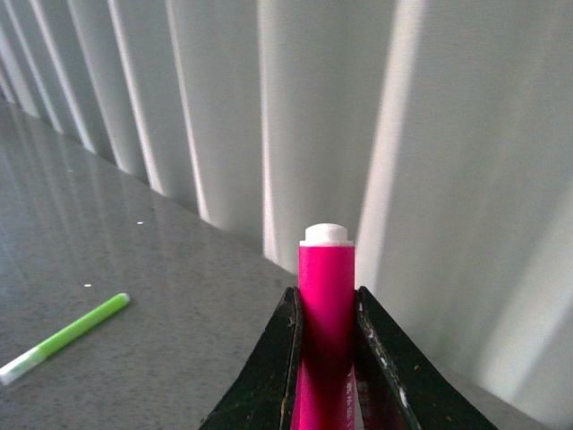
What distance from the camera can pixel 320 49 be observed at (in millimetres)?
328

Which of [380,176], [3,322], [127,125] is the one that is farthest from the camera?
[127,125]

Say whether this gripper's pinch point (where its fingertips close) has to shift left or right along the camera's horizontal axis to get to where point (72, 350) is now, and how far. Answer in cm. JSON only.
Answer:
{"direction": "left", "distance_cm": 23.5}

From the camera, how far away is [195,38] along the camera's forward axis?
1.373ft

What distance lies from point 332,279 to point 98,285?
459mm

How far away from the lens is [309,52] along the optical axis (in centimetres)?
33.2

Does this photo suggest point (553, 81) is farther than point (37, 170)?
No

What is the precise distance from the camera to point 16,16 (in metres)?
0.816

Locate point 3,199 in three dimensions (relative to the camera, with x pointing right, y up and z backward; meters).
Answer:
(-0.535, 0.038, -0.665)

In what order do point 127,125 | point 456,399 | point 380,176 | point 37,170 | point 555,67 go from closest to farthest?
1. point 456,399
2. point 555,67
3. point 380,176
4. point 127,125
5. point 37,170

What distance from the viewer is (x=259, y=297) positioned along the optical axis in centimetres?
44.3

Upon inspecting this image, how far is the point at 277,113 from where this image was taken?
0.378m

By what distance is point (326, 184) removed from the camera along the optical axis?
418 millimetres

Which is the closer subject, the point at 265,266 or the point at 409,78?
the point at 409,78

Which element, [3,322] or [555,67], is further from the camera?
[3,322]

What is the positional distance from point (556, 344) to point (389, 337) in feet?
0.930

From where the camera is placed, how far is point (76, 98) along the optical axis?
79.2cm

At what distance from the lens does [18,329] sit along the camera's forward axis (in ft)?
1.310

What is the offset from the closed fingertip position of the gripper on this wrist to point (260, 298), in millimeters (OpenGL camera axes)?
(-40, -76, -342)

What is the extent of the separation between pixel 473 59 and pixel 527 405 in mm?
307

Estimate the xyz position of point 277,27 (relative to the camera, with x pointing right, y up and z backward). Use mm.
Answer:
(-9, 177, -327)

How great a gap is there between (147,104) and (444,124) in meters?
0.465

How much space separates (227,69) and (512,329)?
405mm

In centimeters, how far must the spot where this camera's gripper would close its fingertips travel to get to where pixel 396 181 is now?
22.4

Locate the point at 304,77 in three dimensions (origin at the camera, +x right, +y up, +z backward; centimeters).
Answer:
(1.7, 13.8, -34.7)

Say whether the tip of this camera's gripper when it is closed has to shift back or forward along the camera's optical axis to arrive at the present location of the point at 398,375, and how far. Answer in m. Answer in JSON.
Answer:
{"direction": "back", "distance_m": 0.035}

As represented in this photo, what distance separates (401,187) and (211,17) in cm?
28.7
